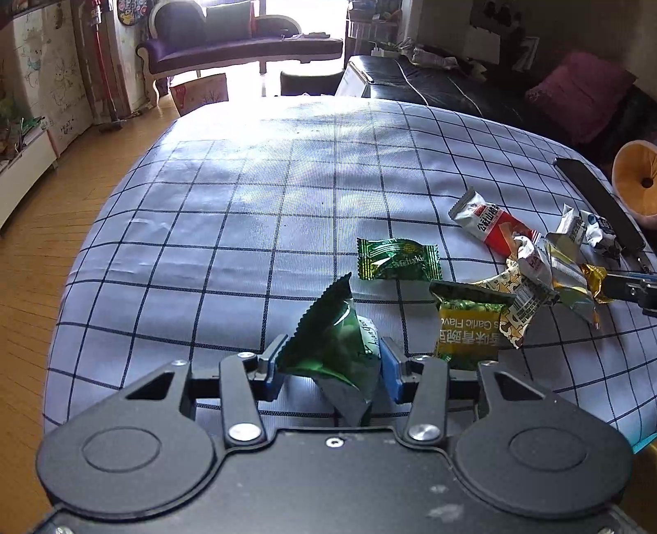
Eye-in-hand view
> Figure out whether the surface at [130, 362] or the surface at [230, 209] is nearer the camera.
the surface at [130, 362]
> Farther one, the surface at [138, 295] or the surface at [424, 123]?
the surface at [424, 123]
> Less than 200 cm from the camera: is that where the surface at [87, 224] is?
yep
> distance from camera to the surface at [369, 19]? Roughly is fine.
167 cm
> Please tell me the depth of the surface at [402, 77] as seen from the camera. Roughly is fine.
134 cm
